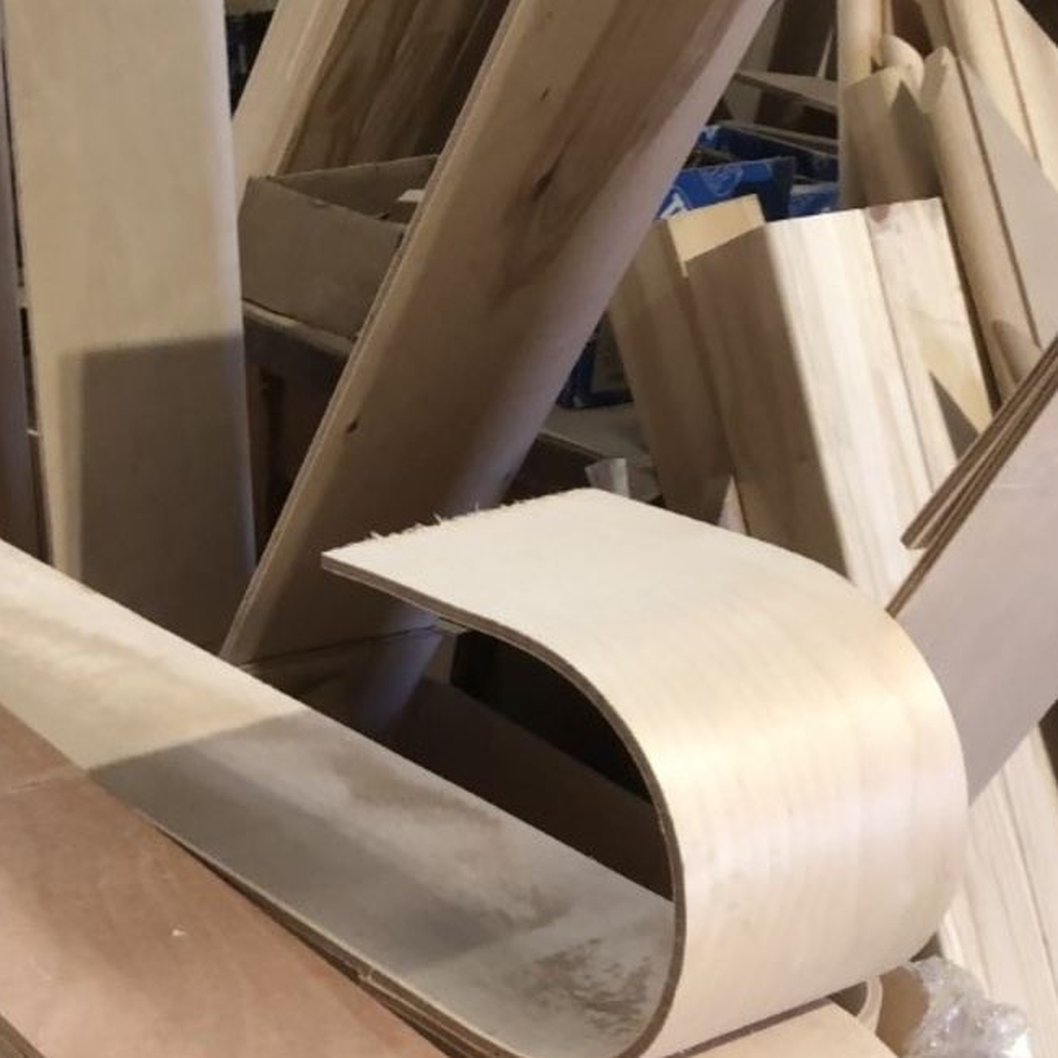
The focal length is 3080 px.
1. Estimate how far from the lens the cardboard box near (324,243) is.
approximately 2.91 metres
